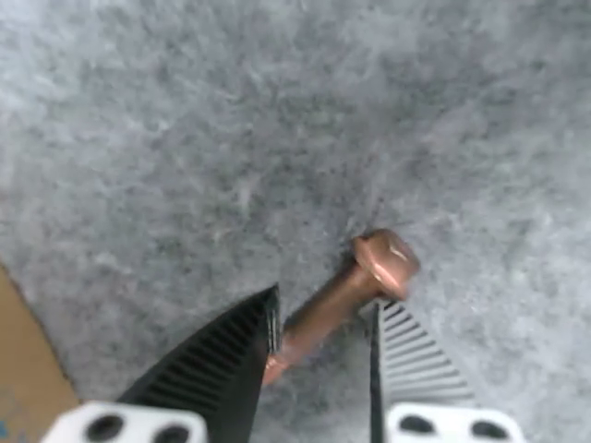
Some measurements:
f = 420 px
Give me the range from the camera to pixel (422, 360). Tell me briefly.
Maybe 9.4cm.
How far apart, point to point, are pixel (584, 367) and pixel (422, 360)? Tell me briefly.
~7.9cm
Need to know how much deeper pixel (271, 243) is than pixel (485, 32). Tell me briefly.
Close to 2.4cm.
